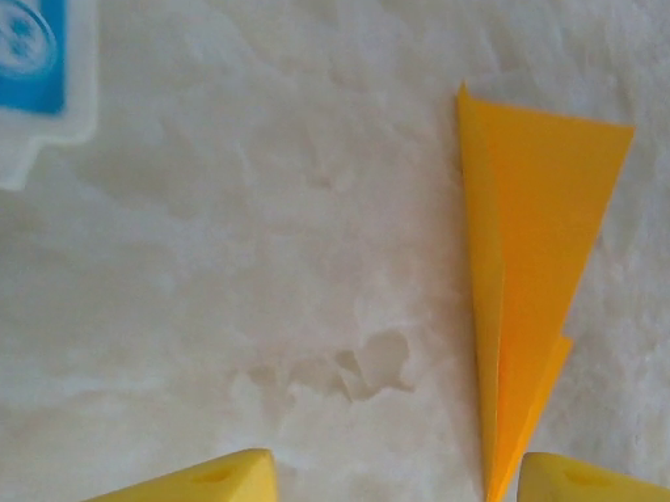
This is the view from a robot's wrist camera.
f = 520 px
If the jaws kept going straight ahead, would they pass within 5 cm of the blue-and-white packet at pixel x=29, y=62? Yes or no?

no

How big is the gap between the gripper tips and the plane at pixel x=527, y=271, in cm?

17 cm

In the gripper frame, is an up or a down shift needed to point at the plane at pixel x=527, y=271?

down

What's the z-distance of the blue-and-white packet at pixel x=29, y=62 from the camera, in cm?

13 cm

